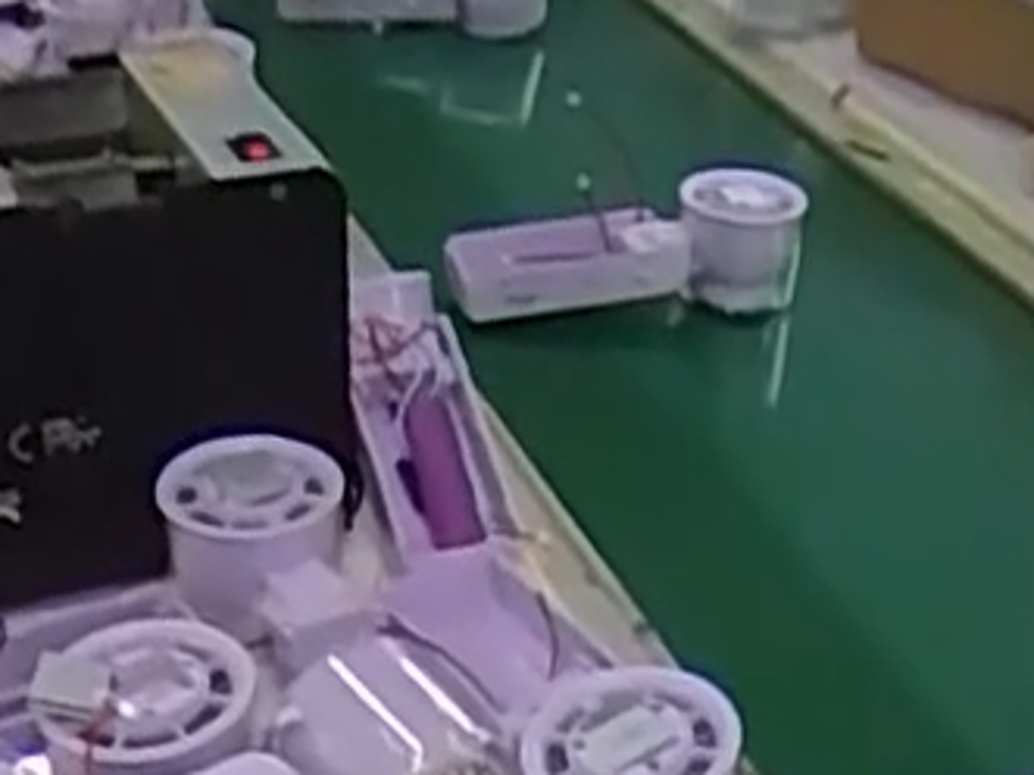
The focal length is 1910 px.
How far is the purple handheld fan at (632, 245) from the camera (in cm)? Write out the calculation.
Endpoints: (443, 250), (800, 238)
True span ≈ 17.5 cm
Apparent span = sqrt((800 - 443)^2 + (250 - 238)^2) = 357 px
Distance from the camera = focal length * true span / apparent span = 1910 * 17.5 / 357 = 93.6 cm
